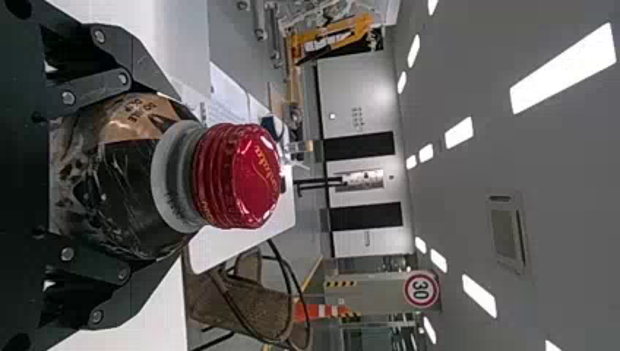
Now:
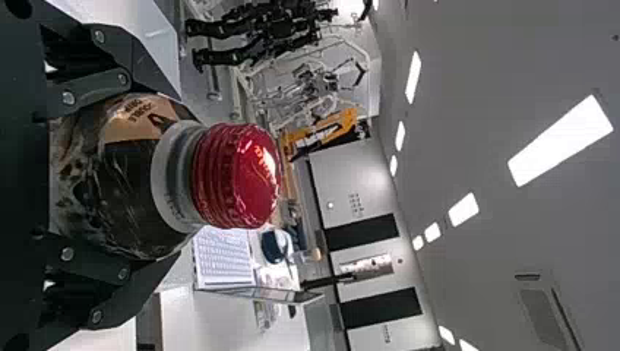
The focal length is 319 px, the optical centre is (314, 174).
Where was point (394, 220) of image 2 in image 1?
[392, 137]
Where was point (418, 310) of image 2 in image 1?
[400, 222]
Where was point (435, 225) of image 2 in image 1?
[429, 147]
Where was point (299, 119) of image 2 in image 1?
[309, 18]
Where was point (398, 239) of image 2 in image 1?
[393, 156]
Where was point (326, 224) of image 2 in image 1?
[326, 134]
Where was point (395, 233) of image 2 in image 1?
[391, 150]
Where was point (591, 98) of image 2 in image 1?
[607, 26]
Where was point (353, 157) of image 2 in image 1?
[361, 69]
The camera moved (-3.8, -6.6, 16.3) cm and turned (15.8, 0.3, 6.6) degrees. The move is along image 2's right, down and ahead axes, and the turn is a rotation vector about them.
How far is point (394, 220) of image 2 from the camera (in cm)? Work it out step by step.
In image 1: (392, 137)
Lens distortion: small
Corrected for the turn = (392, 137) rotated by (-15.8, -0.3, -6.6) degrees = (391, 217)
Parallax in x = 391 - 394 = -3 px, too small to triangulate
Depth ≈ 977.2 cm
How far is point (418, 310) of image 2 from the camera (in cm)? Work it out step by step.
In image 1: (400, 222)
Lens distortion: small
Corrected for the turn = (400, 222) rotated by (-15.8, -0.3, -6.6) degrees = (416, 307)
Parallax in y = 307 - 310 = -3 px, too small to triangulate
Depth ≈ 907.8 cm
